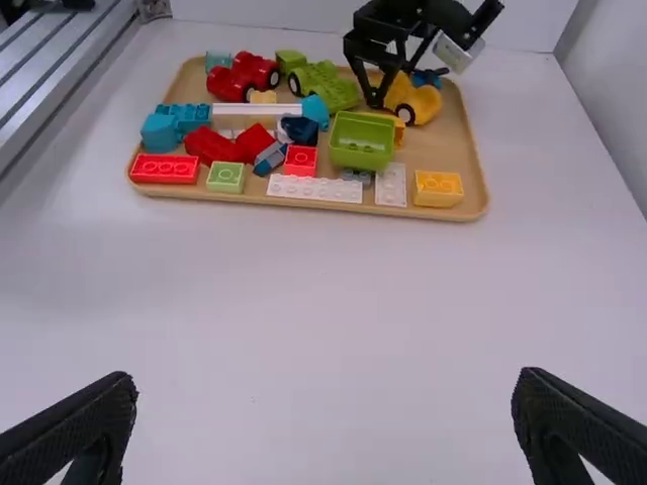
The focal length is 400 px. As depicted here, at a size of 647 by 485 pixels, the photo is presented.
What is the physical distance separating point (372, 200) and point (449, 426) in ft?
0.72

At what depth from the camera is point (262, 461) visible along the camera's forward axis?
26.6 centimetres

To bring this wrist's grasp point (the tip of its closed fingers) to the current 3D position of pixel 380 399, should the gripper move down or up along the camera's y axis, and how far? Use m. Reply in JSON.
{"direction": "down", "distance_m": 0.079}

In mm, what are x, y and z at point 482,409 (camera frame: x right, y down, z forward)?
(118, 122, 295)

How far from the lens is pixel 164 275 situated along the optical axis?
0.35 m

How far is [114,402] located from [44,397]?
0.849ft

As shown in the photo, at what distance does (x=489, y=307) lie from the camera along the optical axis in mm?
349

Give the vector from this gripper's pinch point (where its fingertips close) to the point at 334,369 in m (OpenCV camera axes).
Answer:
(0.007, 0.060, 0.212)

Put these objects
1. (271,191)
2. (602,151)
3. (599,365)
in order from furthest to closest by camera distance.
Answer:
(602,151), (271,191), (599,365)

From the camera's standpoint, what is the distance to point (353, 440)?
0.910ft

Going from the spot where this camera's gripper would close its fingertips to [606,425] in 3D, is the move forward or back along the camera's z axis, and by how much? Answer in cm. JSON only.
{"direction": "back", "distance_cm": 3.0}

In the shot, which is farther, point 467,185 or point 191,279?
point 467,185

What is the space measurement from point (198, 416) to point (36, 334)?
0.15 meters

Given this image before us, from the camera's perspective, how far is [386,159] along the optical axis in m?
0.40

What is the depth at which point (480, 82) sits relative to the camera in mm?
578

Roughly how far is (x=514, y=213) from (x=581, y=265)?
0.267 ft

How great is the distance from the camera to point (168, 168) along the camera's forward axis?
415mm

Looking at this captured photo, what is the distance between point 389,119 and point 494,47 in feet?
1.19

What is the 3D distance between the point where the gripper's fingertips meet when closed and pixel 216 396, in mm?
223

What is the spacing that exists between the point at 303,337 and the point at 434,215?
0.596 ft

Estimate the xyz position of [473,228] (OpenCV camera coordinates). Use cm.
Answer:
(15.2, -1.9, 40.3)

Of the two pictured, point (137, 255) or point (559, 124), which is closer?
point (137, 255)

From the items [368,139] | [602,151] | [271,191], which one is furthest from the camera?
[602,151]

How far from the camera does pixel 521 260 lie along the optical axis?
38.3 cm

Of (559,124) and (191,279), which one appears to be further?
(559,124)

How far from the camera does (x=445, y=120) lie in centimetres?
51.0

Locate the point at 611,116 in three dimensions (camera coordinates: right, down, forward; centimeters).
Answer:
(38.6, -17.6, 52.9)
